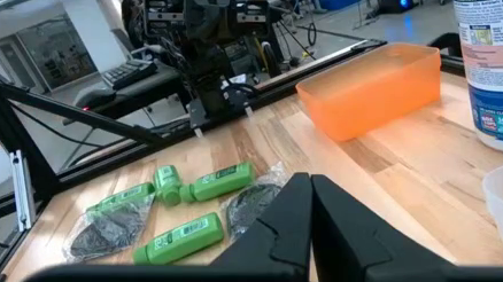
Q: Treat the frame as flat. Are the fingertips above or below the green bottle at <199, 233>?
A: In the frame, the fingertips are above the green bottle at <199, 233>.
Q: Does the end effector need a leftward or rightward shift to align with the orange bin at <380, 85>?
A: Right, judging by the image.
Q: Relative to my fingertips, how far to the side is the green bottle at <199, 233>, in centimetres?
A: Approximately 9 cm left.
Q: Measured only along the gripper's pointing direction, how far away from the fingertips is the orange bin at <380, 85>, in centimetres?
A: Approx. 36 cm.
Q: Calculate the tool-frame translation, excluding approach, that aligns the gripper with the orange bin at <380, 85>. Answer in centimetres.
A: Go 12 cm right and 6 cm down.
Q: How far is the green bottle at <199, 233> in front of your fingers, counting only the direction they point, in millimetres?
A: About 230 mm.
